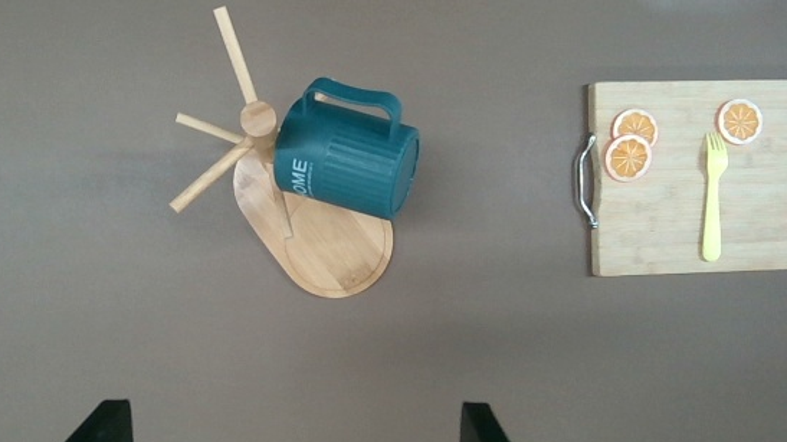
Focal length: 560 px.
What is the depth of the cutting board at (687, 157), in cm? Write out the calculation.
Physical size ≈ 23.4 cm
Endpoints: (687, 83), (689, 271)
Size in the image = √((689 − 687)² + (271 − 83)²) = 188 px
Distance = focal length × physical size ÷ size in the image = 560 × 23.4 ÷ 188 = 69.7 cm
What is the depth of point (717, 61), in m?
0.703
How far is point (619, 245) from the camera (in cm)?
68.1
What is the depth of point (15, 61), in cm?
64.3
